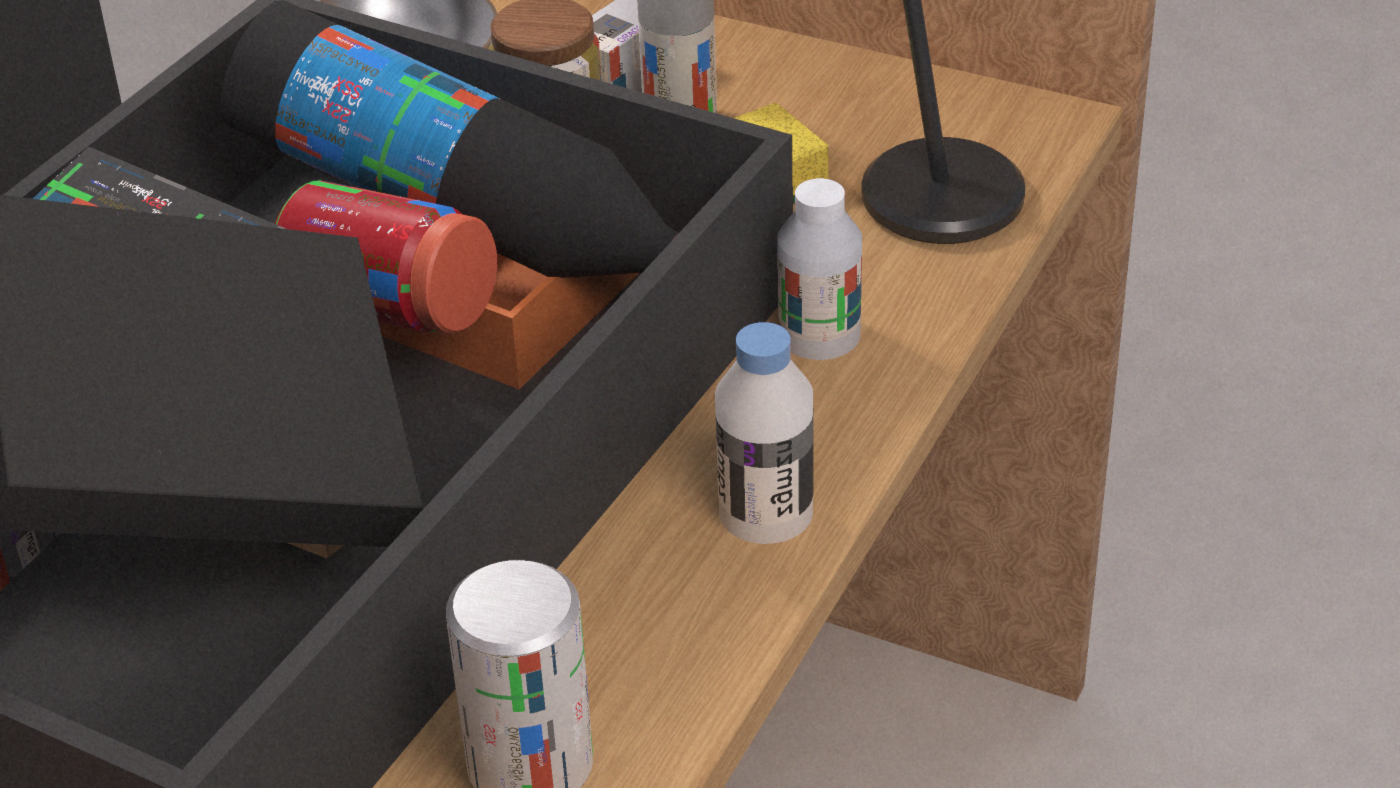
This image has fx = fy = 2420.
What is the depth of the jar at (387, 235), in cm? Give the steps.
Physical size ≈ 6.6 cm
Opposite edges: (374, 304), (396, 196)
Size in the image = √((396 - 374)² + (304 - 196)²) = 110 px
Depth = focal length · physical size / size in the image = 2420 · 6.6 / 110 = 145.2 cm
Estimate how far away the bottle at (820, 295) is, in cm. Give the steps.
Physical size ≈ 11.7 cm
Opposite edges: (820, 179), (820, 359)
Size in the image = 359 - 179 = 180 px
Depth = focal length · physical size / size in the image = 2420 · 11.7 / 180 = 157.3 cm
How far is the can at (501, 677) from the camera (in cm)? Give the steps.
Physical size ≈ 6.4 cm
Opposite edges: (455, 681), (585, 670)
Size in the image = √((585 - 455)² + (681 - 670)²) = 130 px
Depth = focal length · physical size / size in the image = 2420 · 6.4 / 130 = 119.1 cm
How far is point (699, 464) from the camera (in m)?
1.447
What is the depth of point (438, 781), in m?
1.262
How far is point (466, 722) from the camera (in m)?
1.219
